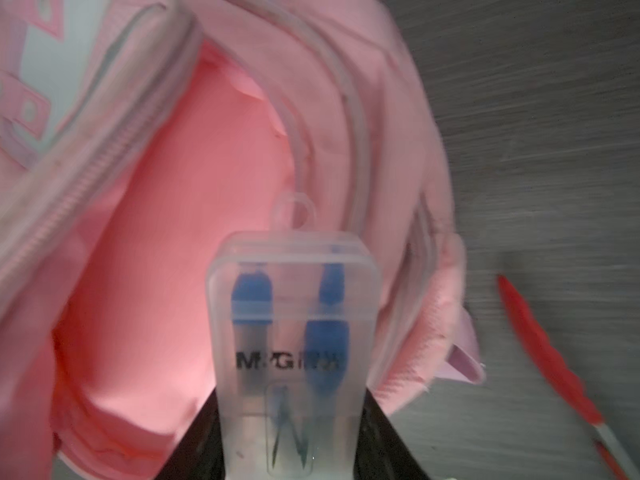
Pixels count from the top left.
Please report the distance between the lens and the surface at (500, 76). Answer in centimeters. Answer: 19.2 centimeters.
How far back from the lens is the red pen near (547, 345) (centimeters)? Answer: 19.3 centimeters.
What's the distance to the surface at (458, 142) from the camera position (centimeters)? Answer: 19.8 centimeters.
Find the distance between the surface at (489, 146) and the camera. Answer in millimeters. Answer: 195 millimeters.
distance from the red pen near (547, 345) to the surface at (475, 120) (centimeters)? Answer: 14.9 centimeters.
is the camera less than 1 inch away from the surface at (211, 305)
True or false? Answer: False.
